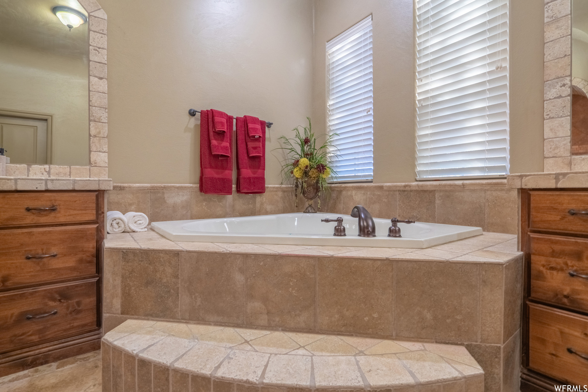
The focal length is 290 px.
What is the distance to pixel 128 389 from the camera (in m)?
1.03

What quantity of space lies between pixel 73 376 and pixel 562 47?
2.82 m

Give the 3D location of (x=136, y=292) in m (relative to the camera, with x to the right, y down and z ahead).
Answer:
(-0.70, 0.43, 1.27)

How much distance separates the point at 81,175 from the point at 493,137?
102 inches

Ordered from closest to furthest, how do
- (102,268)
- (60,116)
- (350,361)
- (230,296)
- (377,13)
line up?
1. (350,361)
2. (230,296)
3. (102,268)
4. (60,116)
5. (377,13)

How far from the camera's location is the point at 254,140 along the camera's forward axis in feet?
8.27

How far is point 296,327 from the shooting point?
3.83 ft

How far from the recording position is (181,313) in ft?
4.09

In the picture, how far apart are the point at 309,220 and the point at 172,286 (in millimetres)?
1376

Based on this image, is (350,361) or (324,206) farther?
(324,206)

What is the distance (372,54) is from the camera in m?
2.44

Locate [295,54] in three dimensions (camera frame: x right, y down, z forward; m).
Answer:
(0.01, -1.44, 2.92)

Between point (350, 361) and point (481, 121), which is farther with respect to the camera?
point (481, 121)

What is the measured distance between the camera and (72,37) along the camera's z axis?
72.3 inches

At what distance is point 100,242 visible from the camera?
1507 millimetres

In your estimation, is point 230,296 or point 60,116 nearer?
point 230,296

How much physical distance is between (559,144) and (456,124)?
57cm

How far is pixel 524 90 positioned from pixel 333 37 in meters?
1.79

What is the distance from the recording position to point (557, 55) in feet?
4.76

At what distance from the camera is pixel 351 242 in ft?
4.26

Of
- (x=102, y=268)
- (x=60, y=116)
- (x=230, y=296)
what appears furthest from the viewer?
(x=60, y=116)

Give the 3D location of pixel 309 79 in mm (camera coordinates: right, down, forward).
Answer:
(166, -1232, 3047)

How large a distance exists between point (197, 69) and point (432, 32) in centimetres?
181
